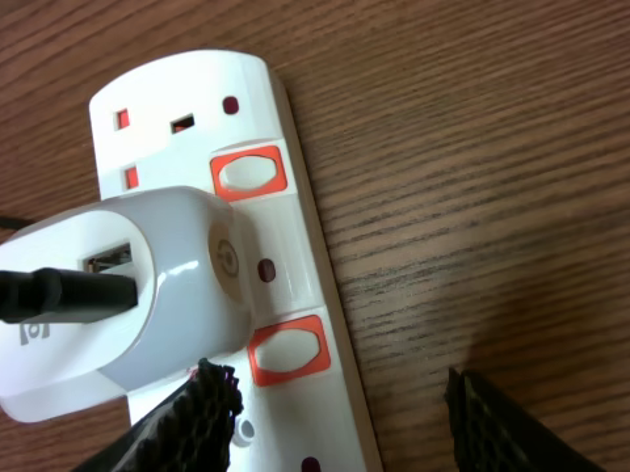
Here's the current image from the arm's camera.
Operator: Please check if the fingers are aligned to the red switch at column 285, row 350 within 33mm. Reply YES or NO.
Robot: YES.
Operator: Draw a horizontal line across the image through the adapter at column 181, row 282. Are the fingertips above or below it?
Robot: Below.
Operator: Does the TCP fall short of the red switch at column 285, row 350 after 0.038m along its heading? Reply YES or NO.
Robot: NO.
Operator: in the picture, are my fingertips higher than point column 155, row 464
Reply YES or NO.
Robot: YES.
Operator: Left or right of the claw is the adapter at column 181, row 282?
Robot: left
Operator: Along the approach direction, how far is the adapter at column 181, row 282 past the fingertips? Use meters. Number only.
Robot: 0.008
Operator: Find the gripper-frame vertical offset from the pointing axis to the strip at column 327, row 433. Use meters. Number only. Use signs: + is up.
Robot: -0.025
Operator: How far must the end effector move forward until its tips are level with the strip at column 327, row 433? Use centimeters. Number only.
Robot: 1.0
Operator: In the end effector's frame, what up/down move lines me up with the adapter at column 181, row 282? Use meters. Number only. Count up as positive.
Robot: 0.023
